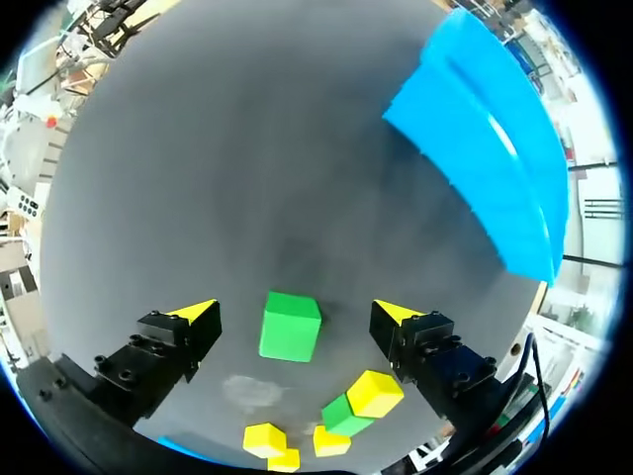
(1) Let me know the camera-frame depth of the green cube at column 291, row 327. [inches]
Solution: about 3.8 inches
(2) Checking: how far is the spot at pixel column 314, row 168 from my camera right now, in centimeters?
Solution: about 12.0 centimeters
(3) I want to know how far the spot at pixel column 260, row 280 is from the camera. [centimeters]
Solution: about 12.2 centimeters
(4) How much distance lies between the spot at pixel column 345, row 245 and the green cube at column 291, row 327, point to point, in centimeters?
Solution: about 5.6 centimeters
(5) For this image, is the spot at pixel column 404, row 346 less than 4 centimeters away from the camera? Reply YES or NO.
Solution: NO
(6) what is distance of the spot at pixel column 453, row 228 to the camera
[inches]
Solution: about 4.9 inches
